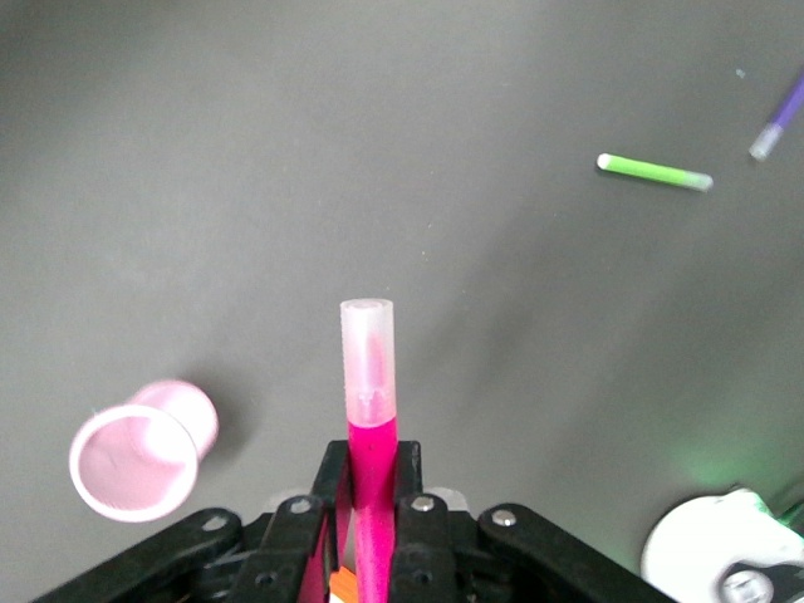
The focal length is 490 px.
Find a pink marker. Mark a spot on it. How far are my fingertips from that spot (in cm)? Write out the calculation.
Where the fingertips would meet: pixel (375, 490), depth ≈ 16.4 cm
Pink marker: pixel (367, 319), depth ≈ 13.9 cm
Forward = object depth − fingertip depth = 13.9 − 16.4 = -2.5 cm
Right of the fingertips ≈ -0.1 cm
Down from the fingertips ≈ -5.9 cm
Straight-line distance = √(forward² + right² + down²) = √((-2.5)² + (-0.1)² + (-5.9)²) = 6.4 cm
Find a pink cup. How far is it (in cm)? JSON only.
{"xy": [138, 452], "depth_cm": 44.1}
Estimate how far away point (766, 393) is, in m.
0.575
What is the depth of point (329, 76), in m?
0.460
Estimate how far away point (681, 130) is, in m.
0.524
